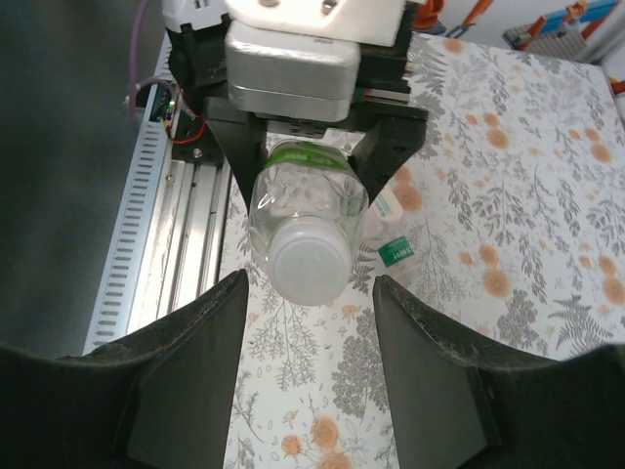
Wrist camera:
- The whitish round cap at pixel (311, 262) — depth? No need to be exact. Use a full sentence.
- Relative to the camera, the whitish round cap at pixel (311, 262) sits at a depth of 15 cm.
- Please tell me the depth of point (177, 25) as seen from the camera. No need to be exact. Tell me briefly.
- Looking through the camera, point (177, 25) is about 41 cm away.
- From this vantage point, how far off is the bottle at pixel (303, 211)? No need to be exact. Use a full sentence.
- The estimated depth of the bottle at pixel (303, 211) from the camera is 16 cm.
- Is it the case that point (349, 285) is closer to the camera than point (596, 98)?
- yes
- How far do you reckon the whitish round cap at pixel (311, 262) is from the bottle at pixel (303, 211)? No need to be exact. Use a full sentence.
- The bottle at pixel (303, 211) lies at a distance from the whitish round cap at pixel (311, 262) of about 2 cm.
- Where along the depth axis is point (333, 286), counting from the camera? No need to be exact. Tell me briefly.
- The camera sees point (333, 286) at a depth of 15 cm.
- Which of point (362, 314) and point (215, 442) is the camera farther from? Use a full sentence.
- Comparing how far point (362, 314) and point (215, 442) are from the camera, the farther is point (362, 314).
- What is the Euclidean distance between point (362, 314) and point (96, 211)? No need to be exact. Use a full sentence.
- The segment joining point (362, 314) and point (96, 211) has a length of 36 cm.
